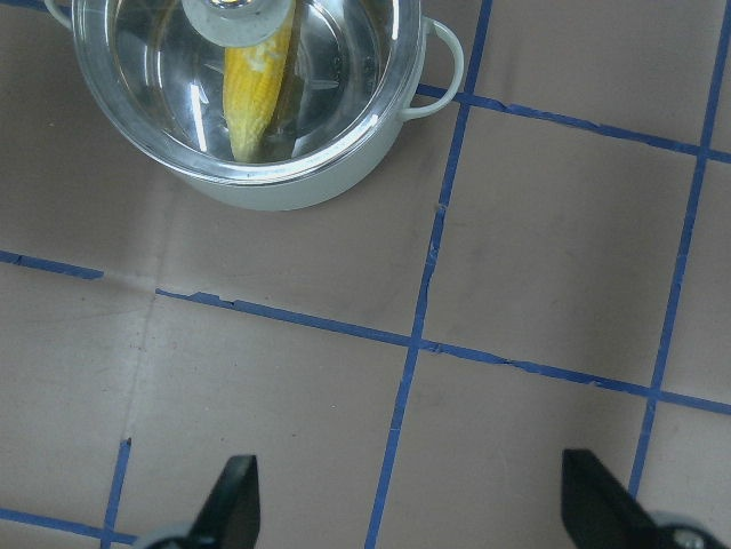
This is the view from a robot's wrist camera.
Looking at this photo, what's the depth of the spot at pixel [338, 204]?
Approximately 508 millimetres.
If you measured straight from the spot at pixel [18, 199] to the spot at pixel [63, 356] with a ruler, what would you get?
I get 155 millimetres.
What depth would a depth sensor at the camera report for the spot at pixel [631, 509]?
Around 113 millimetres.
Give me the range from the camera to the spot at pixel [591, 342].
About 511 millimetres.
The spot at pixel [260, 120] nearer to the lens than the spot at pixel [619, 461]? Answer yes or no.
Yes
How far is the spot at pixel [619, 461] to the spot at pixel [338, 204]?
Somewhere around 366 millimetres.
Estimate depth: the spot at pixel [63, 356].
The depth is 501 millimetres.
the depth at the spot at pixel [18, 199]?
Close to 503 millimetres.
